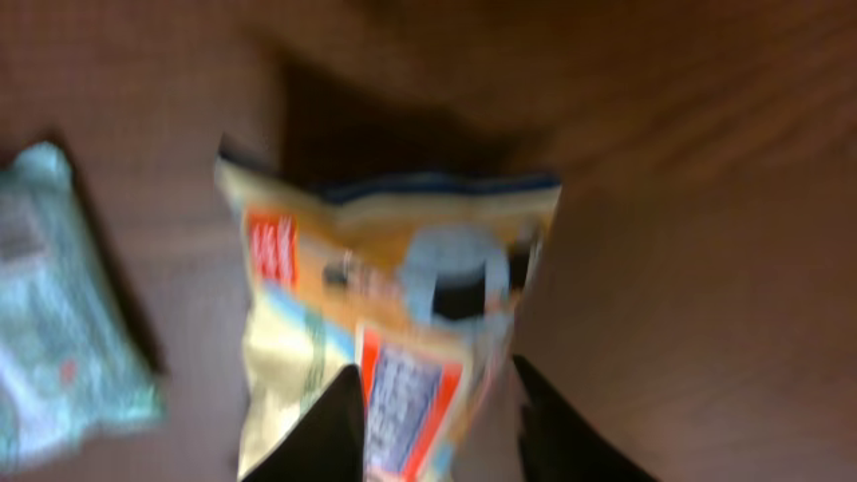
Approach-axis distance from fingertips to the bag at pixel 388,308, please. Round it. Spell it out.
four centimetres
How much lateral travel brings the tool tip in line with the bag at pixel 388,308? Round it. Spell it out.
left by one centimetre
